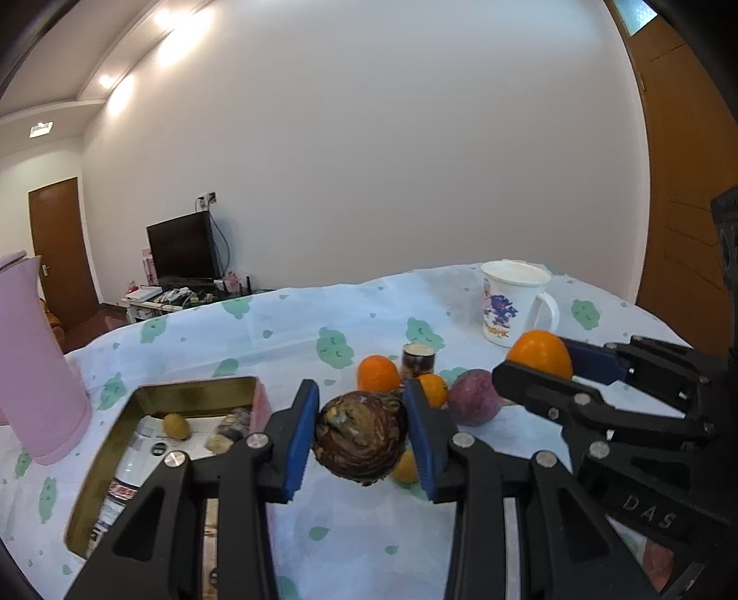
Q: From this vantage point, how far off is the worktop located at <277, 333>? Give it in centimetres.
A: 35.5 cm
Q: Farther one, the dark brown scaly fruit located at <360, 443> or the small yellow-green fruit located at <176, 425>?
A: The small yellow-green fruit
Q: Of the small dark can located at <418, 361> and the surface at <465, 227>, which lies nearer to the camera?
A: The small dark can located at <418, 361>
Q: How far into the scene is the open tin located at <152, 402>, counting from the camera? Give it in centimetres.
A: 22.9 cm
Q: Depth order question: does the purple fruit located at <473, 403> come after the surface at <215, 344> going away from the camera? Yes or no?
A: No
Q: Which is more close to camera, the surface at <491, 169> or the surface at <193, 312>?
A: The surface at <193, 312>
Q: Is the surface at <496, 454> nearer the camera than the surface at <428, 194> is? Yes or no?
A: Yes
